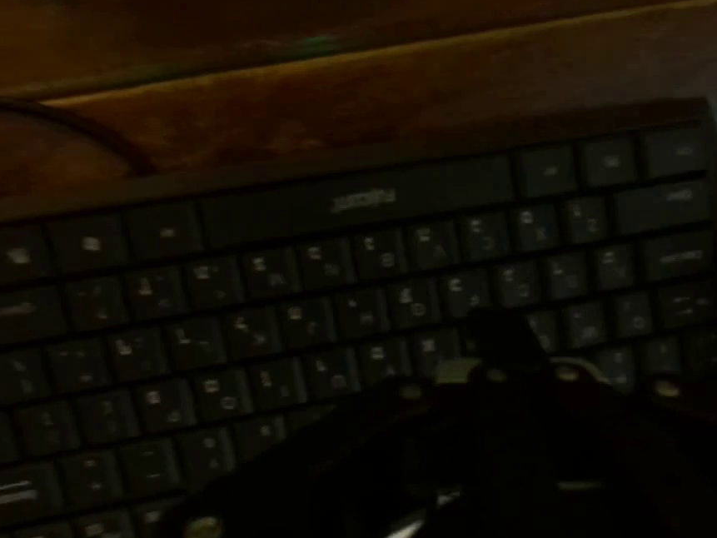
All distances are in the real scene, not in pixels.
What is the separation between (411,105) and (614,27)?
8.3cm

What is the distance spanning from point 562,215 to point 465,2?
0.090 meters

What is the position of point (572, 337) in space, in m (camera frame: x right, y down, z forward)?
(0.080, 0.026, 0.225)

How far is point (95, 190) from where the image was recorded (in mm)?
206

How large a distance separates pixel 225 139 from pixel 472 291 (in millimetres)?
104

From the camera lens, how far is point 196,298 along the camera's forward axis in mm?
207

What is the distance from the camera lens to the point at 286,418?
21.8 centimetres

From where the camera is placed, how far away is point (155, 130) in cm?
21.9

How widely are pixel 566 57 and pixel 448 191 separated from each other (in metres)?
0.072

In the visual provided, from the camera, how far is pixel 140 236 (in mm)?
203

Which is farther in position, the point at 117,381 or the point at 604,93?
the point at 604,93

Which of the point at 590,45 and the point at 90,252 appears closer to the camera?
the point at 90,252

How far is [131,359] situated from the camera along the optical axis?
0.682 ft

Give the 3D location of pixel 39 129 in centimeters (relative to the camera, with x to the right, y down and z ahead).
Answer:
(-10.9, -4.8, 21.6)

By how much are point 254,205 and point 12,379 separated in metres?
0.096

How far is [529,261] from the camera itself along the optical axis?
22.0cm

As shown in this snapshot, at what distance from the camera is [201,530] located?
0.086m

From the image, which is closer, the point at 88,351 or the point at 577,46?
the point at 88,351

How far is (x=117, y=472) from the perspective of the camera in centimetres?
21.2

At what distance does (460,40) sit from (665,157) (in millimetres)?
88

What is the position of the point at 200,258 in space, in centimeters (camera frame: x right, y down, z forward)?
(-5.3, -0.3, 20.8)
